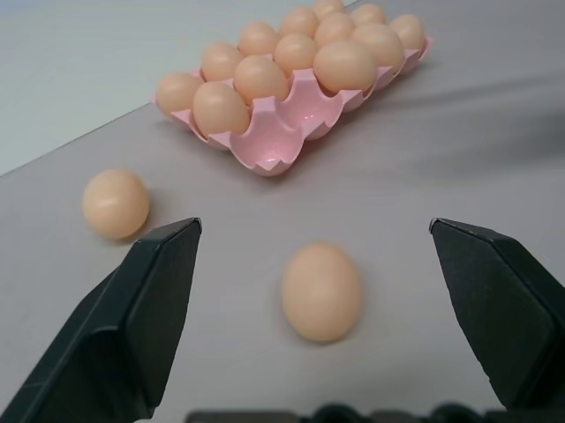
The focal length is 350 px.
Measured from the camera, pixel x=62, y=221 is 0.23 m away.
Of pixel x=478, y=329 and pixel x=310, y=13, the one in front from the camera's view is pixel x=478, y=329.
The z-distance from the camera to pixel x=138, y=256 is 0.07 m.
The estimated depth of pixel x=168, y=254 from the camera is 0.08 m.
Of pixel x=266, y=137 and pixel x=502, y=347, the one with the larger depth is pixel x=266, y=137.
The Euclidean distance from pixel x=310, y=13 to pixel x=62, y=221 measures 0.28 m.
